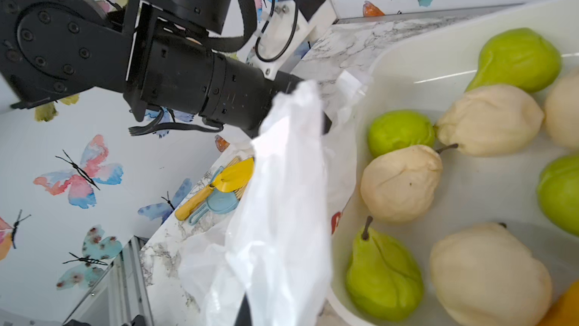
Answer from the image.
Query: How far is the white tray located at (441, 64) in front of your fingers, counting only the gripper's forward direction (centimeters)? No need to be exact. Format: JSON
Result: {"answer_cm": 31}
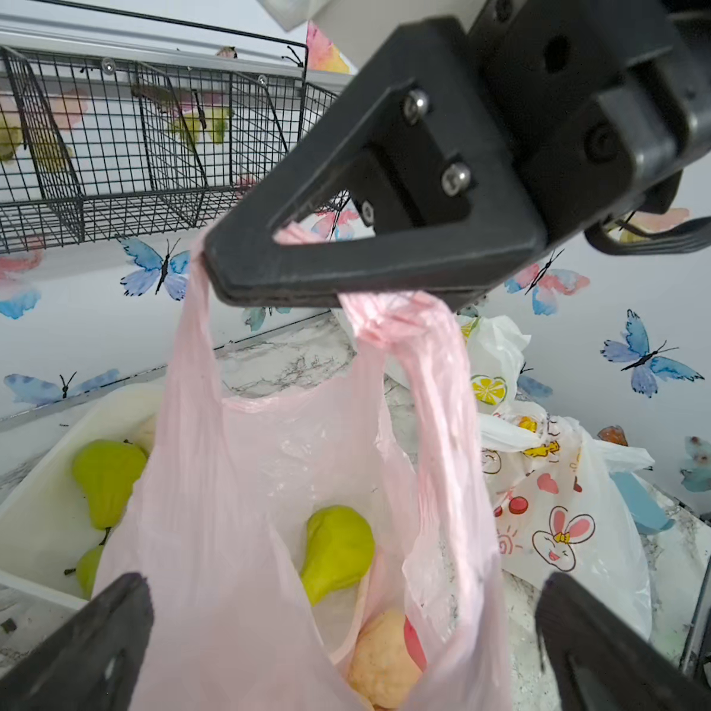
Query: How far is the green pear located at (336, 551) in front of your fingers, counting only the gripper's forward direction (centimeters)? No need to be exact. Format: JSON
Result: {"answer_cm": 21}
